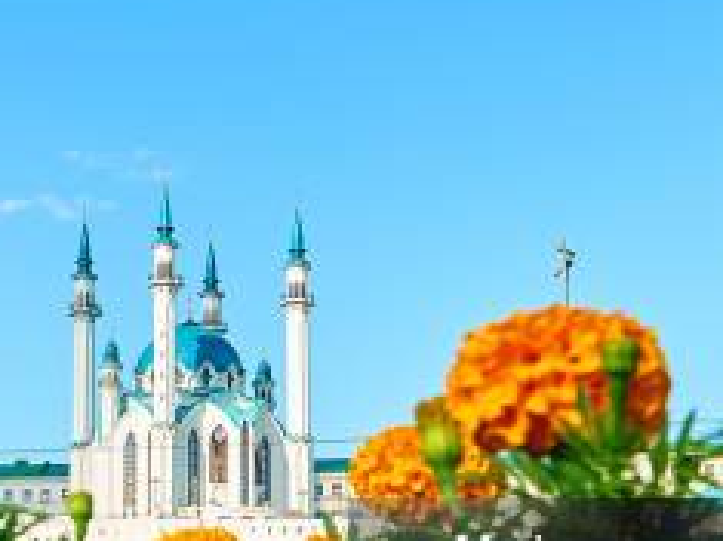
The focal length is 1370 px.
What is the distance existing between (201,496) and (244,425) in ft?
12.7

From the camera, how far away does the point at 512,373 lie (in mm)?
2187

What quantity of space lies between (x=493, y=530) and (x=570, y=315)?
1.22 ft

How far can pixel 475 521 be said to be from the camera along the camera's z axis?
232cm

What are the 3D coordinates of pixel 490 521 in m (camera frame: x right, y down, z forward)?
(0.22, 0.42, 2.33)

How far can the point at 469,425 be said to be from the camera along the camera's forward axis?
219 cm

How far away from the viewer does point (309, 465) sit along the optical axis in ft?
200

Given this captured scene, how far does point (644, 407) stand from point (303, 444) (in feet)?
196

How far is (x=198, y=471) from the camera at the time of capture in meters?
60.1

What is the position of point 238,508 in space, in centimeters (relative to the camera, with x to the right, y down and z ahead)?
(-536, 1044, 5925)

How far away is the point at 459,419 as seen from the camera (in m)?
2.20

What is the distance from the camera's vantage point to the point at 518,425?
2188 mm

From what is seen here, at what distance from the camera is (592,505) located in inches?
84.2

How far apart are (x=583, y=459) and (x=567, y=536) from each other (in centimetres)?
13

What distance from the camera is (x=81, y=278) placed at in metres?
62.5

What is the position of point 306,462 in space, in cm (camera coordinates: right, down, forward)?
(-250, 868, 6156)
